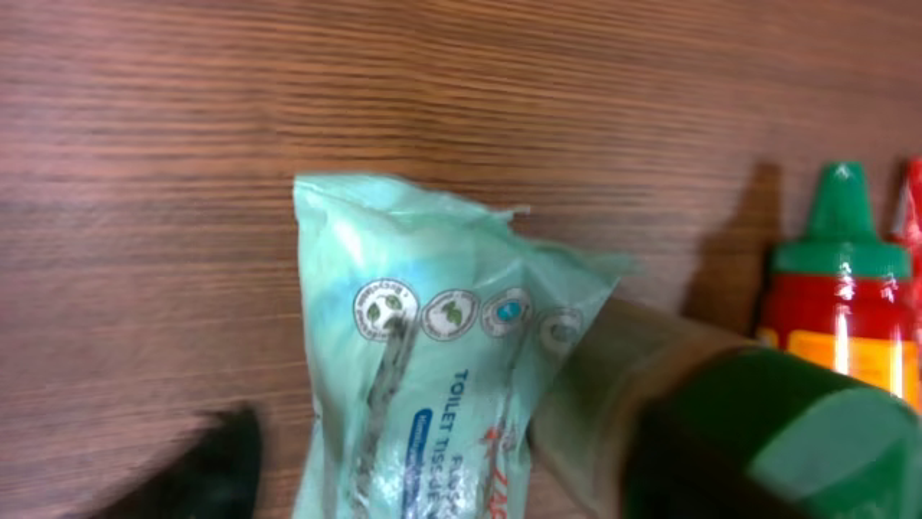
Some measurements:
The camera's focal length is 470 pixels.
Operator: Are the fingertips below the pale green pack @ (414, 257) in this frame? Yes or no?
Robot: yes
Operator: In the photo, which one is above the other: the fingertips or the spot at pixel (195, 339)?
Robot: the spot at pixel (195, 339)
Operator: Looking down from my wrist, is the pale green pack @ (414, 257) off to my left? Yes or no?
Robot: yes
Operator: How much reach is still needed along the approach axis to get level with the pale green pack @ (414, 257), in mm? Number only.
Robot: 36
